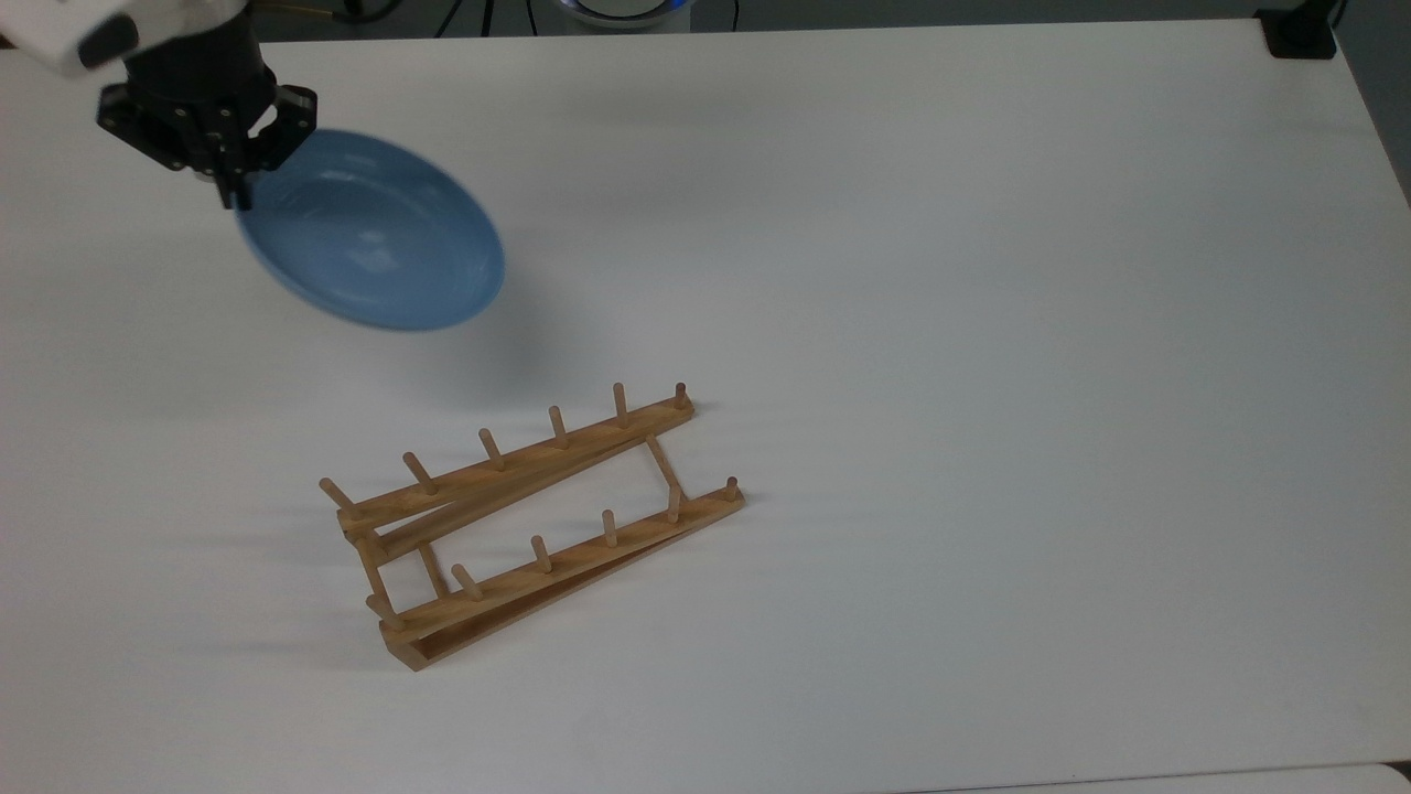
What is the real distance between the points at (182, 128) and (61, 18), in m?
0.134
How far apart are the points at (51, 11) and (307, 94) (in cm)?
16.8
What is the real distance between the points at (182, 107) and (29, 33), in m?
0.120
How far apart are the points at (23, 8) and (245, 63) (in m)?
0.114
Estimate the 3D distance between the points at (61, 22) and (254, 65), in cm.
11.5
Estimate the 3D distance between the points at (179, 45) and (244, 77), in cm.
4.6
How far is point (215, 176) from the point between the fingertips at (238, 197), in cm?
3.7
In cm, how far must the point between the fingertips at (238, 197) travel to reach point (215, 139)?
5.1
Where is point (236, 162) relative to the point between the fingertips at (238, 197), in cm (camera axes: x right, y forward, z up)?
2.1, -4.7, 1.4
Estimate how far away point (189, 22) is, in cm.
51.3
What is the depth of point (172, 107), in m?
0.589
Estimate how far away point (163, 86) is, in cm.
55.3
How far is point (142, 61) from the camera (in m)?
0.539
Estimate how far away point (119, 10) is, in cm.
48.2
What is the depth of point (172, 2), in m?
0.496
